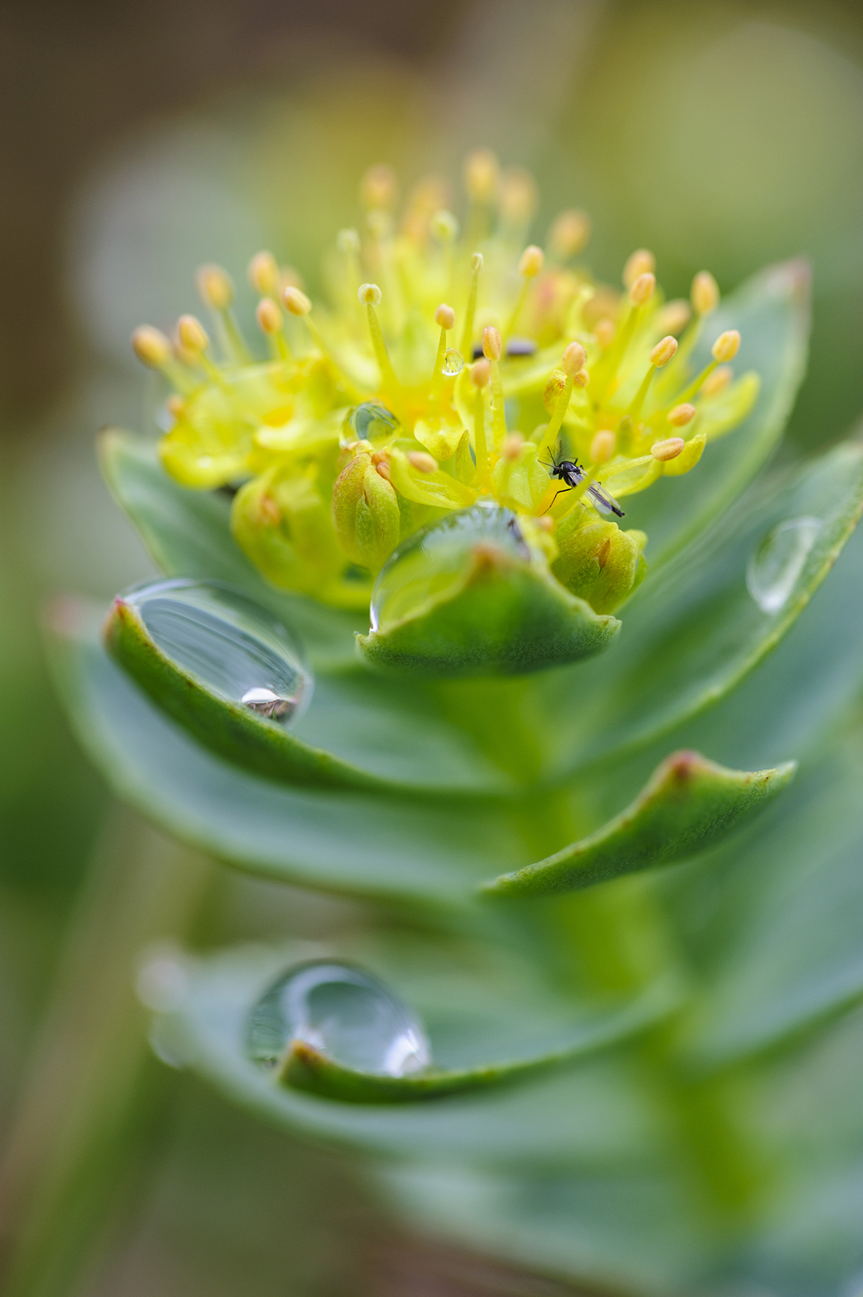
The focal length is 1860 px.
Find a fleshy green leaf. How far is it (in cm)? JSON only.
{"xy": [758, 432], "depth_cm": 6.7}
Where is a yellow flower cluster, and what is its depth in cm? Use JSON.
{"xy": [444, 389], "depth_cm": 6.1}
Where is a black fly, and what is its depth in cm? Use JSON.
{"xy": [577, 479], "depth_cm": 5.9}
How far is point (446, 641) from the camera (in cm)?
5.6
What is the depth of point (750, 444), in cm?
6.7
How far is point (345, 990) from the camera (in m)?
0.067
